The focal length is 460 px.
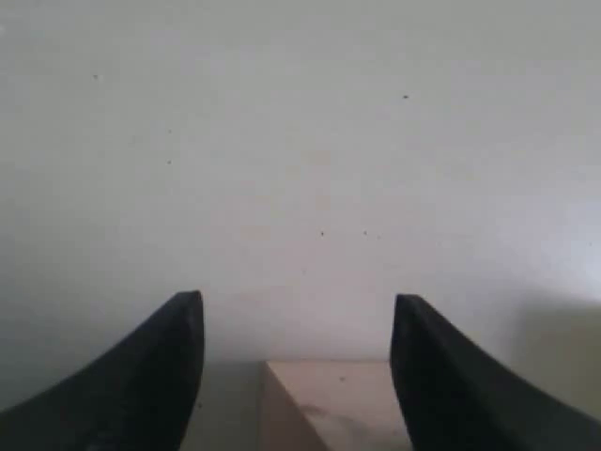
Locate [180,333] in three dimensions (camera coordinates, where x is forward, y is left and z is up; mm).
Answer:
(97, 25, -27)

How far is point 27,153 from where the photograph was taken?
157 mm

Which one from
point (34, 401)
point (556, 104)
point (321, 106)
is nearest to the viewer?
point (34, 401)

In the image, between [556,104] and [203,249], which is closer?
[203,249]

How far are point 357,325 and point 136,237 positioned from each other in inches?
3.57

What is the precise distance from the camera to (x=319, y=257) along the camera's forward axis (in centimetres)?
18.1

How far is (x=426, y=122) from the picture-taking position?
19.8cm

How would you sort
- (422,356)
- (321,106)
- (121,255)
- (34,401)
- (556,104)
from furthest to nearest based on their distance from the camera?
1. (556,104)
2. (321,106)
3. (121,255)
4. (422,356)
5. (34,401)

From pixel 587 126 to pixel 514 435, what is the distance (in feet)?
0.672

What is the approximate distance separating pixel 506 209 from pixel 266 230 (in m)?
0.109

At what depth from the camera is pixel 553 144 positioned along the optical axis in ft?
0.709

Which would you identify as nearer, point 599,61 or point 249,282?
point 249,282

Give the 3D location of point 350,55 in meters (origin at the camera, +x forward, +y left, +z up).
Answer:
(0.192, -0.021, 0.061)

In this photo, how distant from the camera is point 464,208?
20.1 cm

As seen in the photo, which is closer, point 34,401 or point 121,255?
point 34,401

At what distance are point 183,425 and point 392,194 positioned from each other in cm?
12.2

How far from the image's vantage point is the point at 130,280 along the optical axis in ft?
0.532

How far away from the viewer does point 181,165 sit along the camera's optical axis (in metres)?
0.170

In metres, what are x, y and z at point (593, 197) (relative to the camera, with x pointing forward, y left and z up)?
(0.221, -0.139, 0.003)

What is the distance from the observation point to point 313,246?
0.181 metres

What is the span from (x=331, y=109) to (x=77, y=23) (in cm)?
9.7

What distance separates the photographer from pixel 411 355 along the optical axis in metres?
0.103
